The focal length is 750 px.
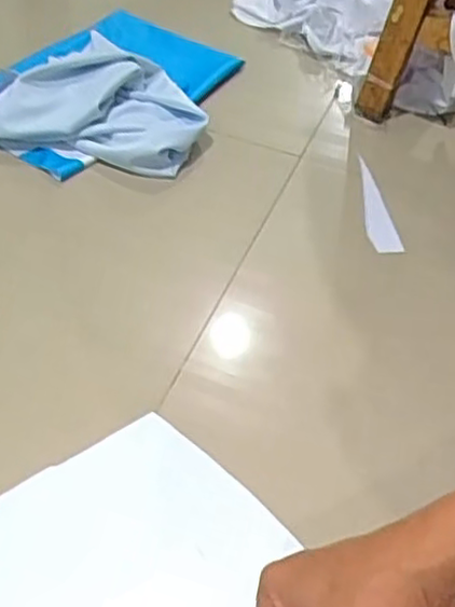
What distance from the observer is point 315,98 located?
33.11 inches

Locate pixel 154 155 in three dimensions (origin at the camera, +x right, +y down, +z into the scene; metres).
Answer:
(-0.069, -0.139, 0.702)

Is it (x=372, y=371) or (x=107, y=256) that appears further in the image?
(x=107, y=256)

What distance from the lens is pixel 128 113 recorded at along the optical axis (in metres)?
0.76

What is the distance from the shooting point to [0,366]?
1.829ft

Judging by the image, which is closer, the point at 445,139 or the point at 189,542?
the point at 189,542

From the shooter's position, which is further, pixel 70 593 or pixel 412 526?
pixel 70 593

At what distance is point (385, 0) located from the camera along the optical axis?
2.929 ft

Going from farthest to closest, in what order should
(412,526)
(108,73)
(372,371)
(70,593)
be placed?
(108,73) → (372,371) → (70,593) → (412,526)

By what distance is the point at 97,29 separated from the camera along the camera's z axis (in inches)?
33.51

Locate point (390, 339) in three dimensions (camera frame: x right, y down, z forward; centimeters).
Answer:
(13.6, 3.0, 62.7)

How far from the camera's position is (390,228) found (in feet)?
2.31

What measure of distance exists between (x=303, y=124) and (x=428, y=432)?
1.217 ft

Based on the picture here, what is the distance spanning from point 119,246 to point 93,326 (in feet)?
0.30

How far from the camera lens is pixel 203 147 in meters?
0.76

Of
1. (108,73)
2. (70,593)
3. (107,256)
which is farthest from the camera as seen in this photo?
(108,73)

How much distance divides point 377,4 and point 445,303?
1.388 feet

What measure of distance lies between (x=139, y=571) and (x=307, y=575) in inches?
4.77

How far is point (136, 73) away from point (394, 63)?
26.8 centimetres

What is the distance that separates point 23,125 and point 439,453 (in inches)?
18.83

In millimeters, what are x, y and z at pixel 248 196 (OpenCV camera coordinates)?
(20, -104, 728)

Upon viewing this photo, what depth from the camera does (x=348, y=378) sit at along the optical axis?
1.941ft

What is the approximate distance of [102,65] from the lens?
777 mm
